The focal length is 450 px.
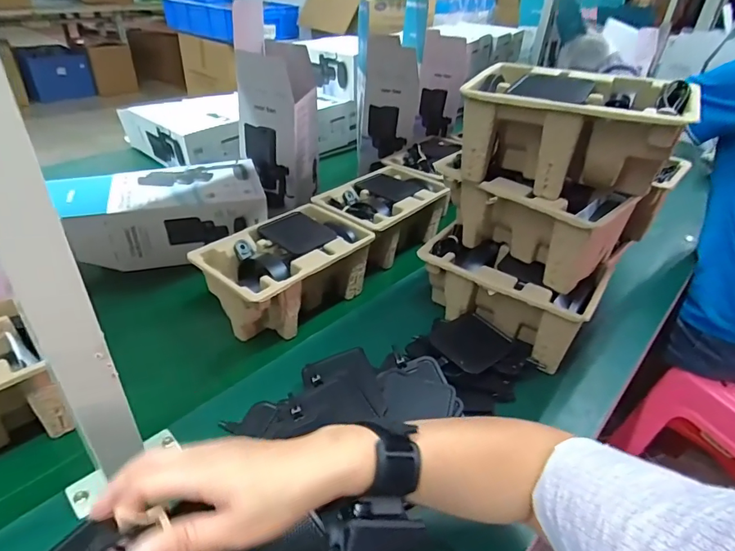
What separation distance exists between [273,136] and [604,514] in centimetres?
74.3

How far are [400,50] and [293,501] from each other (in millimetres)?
888

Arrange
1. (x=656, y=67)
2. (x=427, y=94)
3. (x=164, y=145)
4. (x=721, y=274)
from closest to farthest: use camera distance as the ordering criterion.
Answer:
(x=721, y=274) → (x=164, y=145) → (x=427, y=94) → (x=656, y=67)

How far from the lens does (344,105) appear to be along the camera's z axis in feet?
3.977

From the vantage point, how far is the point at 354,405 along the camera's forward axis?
19.22 inches

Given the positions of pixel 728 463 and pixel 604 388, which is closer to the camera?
pixel 604 388

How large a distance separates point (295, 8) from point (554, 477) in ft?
8.052

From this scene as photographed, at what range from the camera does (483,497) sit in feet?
1.151

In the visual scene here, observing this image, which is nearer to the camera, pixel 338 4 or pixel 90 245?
pixel 90 245

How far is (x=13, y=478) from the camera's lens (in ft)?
1.501

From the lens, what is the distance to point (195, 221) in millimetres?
717

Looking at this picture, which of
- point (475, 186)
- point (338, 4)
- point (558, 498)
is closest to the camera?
point (558, 498)

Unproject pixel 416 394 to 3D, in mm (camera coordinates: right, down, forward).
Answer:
(55, 133, 499)

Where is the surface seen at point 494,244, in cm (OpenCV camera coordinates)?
(18.5, -4.5, 65.7)

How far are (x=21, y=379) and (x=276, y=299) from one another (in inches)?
10.47

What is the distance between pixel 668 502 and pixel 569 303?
347 mm

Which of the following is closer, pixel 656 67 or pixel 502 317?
pixel 502 317

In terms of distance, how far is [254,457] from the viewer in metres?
0.276

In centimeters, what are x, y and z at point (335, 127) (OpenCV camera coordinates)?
(-8.6, -39.8, 121.4)

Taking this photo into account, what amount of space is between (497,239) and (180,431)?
0.473m

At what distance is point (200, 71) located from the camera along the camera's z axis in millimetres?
2373

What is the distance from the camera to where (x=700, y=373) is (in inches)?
36.13

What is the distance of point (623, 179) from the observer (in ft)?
1.654
